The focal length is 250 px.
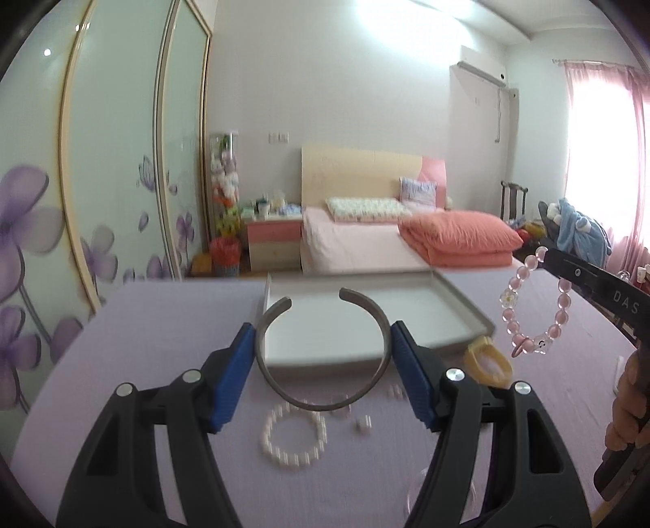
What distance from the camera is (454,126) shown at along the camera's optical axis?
2.155 meters

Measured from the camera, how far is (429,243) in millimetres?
1331

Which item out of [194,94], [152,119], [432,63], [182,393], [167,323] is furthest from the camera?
[432,63]

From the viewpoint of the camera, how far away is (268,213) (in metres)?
2.004

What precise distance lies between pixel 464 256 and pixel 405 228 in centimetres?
50.3

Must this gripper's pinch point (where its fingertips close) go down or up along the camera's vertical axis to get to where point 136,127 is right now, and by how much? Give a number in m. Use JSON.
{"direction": "up", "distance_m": 0.724}

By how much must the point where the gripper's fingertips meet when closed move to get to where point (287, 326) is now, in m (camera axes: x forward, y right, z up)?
(0.226, -0.054, -0.056)

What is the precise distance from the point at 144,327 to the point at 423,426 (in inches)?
16.39

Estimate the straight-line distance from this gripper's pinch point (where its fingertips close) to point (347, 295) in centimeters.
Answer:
2.4

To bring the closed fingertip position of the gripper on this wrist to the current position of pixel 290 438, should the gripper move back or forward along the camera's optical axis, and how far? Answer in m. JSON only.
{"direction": "forward", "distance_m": 0.067}

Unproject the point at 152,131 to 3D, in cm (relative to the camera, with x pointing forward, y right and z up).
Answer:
(100.9, -96.8, 75.2)

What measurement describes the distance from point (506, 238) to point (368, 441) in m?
1.529

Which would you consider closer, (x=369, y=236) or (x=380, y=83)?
(x=369, y=236)

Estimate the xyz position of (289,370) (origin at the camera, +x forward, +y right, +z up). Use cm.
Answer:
(25.4, -3.8, -11.5)

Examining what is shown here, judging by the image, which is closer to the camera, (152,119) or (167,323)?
(167,323)

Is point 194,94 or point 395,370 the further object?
point 194,94

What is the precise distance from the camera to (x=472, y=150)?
2298 millimetres

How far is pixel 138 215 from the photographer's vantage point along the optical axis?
99.9 cm

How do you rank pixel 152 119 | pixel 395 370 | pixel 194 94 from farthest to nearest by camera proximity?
pixel 194 94 → pixel 152 119 → pixel 395 370

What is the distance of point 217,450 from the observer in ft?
0.568

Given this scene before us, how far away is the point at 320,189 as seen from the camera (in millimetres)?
2174

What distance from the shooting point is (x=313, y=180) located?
83.97 inches

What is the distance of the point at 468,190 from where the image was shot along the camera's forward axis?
8.185 feet

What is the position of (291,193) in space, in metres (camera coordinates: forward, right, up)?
(2.229, -0.301, 0.664)

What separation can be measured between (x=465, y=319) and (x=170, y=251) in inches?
62.13

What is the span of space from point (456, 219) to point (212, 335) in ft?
4.657

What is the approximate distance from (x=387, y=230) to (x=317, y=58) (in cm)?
172.8
